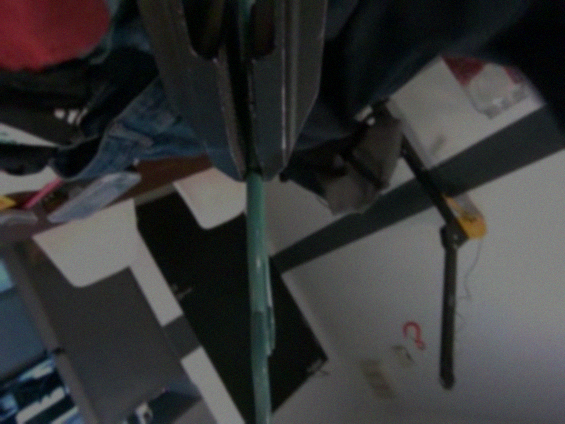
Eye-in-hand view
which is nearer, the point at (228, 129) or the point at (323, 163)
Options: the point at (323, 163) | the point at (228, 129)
the point at (228, 129)

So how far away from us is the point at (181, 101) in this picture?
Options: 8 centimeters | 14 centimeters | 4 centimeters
8 centimeters

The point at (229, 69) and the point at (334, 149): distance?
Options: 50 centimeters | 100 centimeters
100 centimeters

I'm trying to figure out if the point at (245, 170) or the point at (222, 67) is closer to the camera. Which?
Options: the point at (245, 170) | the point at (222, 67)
the point at (222, 67)

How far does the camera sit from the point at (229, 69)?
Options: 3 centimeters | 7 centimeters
7 centimeters

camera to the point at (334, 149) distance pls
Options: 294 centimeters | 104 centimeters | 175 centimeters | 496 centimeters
104 centimeters

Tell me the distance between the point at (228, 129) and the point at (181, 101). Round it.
1 centimeter

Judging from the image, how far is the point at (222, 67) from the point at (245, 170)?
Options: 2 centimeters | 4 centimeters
4 centimeters

